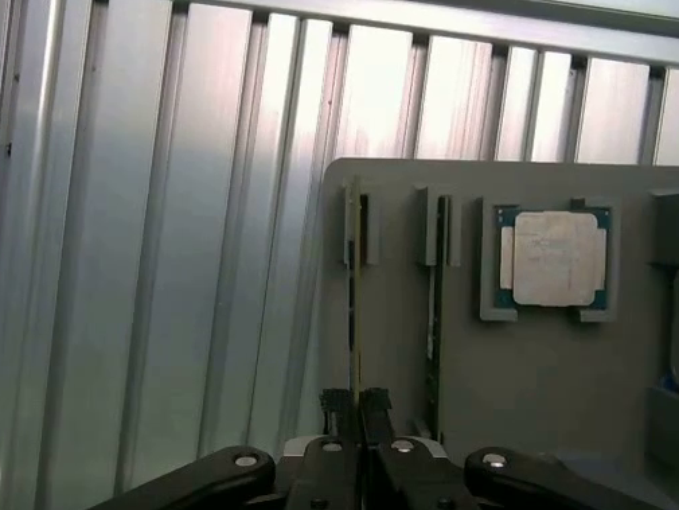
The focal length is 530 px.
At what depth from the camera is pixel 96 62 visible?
25.8 cm

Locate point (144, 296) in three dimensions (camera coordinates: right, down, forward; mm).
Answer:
(-97, 21, 260)

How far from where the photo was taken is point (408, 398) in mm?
259

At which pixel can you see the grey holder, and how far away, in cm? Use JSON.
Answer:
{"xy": [537, 384], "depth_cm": 26.3}

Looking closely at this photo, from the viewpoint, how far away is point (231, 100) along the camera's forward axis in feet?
0.846

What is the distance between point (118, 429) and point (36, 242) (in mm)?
102

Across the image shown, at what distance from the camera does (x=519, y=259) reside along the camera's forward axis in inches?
9.72

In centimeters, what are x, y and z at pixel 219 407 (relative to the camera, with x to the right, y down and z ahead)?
(-6.0, 7.6, 26.4)

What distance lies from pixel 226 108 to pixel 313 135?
45 millimetres

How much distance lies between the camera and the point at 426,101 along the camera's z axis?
0.261m

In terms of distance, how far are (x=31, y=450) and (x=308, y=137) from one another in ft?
0.689

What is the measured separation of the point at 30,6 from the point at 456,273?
0.814ft

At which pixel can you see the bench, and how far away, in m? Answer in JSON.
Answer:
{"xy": [162, 252], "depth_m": 0.260}

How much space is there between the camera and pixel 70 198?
257 mm

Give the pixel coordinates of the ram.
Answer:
(355, 296)

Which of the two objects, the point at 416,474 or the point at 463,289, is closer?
the point at 416,474

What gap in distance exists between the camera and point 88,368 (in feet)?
0.855

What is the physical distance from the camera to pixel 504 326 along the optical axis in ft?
0.854

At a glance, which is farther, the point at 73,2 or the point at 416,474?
the point at 73,2

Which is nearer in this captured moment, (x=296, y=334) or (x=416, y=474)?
(x=416, y=474)
